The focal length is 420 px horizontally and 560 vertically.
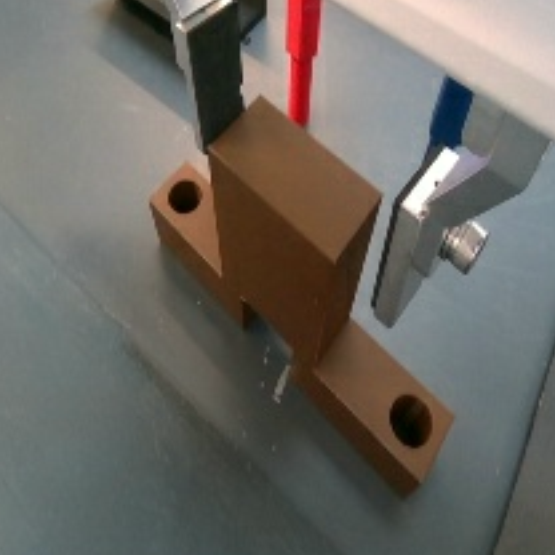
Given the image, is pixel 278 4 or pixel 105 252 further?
pixel 278 4

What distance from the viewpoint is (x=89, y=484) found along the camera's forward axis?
153 millimetres

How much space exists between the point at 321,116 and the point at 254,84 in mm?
56

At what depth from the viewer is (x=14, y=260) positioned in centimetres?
23.0

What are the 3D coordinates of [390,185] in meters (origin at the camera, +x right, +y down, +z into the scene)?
(0.077, -0.047, 0.284)

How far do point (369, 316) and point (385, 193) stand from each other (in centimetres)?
7.3

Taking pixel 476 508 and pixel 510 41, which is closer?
pixel 510 41

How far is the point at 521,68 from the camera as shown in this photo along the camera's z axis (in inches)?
2.40

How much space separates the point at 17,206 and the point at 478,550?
0.31m

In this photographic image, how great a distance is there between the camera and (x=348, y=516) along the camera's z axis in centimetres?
20.1

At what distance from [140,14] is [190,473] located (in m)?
0.30

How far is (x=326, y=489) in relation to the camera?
20.6 cm

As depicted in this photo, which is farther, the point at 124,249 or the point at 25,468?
the point at 124,249

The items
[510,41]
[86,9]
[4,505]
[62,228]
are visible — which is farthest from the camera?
[86,9]

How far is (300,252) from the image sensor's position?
0.493 ft

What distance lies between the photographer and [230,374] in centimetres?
22.9

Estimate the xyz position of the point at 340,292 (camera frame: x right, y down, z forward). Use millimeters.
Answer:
(25, 4, 164)

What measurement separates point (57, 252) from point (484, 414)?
10.30 inches

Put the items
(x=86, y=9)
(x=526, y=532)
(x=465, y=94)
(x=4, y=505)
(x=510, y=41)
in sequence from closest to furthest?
1. (x=510, y=41)
2. (x=4, y=505)
3. (x=526, y=532)
4. (x=465, y=94)
5. (x=86, y=9)

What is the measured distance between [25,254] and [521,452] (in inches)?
11.22

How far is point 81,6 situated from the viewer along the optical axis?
0.36m

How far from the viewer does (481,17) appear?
0.06 m

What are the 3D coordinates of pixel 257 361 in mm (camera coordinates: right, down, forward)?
(-11, 35, 233)
